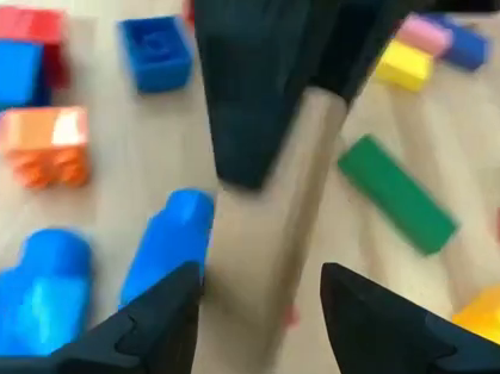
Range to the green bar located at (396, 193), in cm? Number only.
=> 21.5
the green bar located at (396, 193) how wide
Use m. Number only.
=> 0.026
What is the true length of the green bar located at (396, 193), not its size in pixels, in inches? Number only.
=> 2.9
